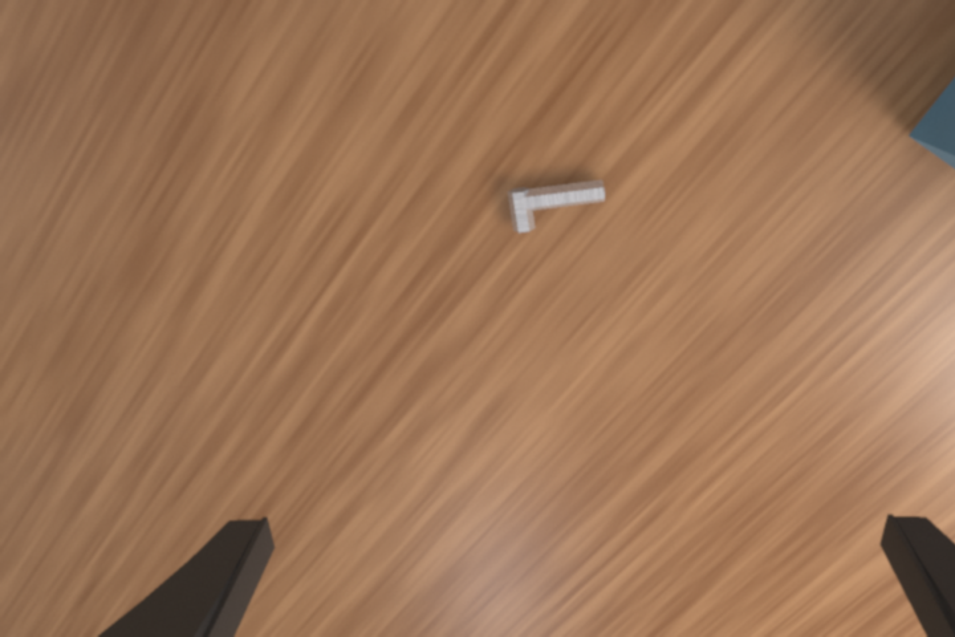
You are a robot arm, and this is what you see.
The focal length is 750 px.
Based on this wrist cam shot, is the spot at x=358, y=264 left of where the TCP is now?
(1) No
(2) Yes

2

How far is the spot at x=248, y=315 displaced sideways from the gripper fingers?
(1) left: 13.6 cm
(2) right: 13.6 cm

1

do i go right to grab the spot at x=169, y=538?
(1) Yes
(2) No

2

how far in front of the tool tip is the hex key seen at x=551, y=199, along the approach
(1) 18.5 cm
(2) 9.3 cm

1

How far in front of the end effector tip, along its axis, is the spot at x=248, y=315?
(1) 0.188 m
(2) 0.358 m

1

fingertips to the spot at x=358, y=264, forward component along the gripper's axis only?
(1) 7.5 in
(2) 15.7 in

1

